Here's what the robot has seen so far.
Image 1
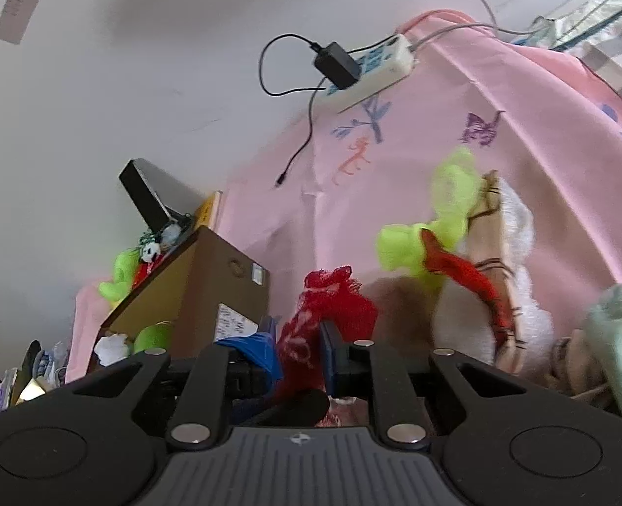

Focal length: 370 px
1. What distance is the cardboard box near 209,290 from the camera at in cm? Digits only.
37
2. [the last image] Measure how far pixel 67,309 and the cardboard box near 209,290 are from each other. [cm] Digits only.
101
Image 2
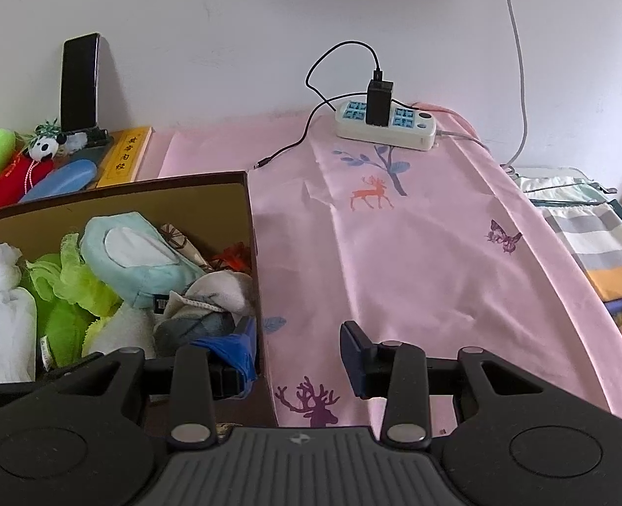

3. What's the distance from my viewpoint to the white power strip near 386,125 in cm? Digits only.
54
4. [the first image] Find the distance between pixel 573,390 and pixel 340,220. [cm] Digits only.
31
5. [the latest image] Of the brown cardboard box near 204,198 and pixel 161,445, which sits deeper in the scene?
brown cardboard box near 204,198
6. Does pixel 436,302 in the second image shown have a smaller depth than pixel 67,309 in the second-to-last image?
Yes.
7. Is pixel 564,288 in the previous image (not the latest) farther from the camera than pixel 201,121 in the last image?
No.
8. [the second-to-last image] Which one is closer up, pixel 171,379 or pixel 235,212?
pixel 171,379
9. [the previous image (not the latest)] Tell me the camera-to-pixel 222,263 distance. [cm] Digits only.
40
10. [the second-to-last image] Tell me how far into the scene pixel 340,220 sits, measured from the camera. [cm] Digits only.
41
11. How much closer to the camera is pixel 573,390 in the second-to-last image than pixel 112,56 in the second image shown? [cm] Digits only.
35
